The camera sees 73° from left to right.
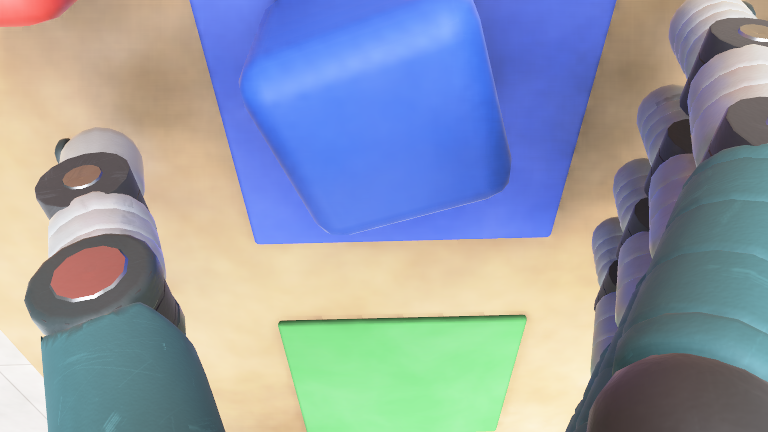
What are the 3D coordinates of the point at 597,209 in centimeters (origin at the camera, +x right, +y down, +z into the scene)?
(7.7, -0.2, 18.7)

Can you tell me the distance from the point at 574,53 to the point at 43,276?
0.447ft

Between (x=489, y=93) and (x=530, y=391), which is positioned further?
(x=530, y=391)

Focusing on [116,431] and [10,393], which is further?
[10,393]

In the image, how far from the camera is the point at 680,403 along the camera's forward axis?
4.3cm

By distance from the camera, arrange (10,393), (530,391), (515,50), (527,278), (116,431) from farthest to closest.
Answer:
(10,393)
(530,391)
(527,278)
(515,50)
(116,431)

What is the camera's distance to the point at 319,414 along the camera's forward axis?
11.15 inches

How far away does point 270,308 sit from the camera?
0.733ft

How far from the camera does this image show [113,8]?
13.5 centimetres

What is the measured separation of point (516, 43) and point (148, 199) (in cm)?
13.1

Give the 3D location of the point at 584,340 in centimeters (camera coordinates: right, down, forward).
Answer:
(9.4, 5.8, 24.4)

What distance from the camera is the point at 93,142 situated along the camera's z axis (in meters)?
0.131

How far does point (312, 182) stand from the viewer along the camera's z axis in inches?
4.66

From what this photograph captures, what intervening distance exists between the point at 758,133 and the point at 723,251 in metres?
0.027

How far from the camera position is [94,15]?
0.137 meters

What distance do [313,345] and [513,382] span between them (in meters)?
0.108

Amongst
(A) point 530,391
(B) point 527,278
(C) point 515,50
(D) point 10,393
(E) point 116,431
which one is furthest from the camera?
(D) point 10,393

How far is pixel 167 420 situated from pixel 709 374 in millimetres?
70

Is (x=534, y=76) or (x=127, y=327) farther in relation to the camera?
(x=534, y=76)

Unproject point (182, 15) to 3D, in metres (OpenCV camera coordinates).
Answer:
(-0.053, -0.053, 0.137)

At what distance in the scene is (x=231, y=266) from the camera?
205 millimetres

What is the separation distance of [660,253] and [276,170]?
0.127 metres

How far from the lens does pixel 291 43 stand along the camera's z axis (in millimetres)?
104
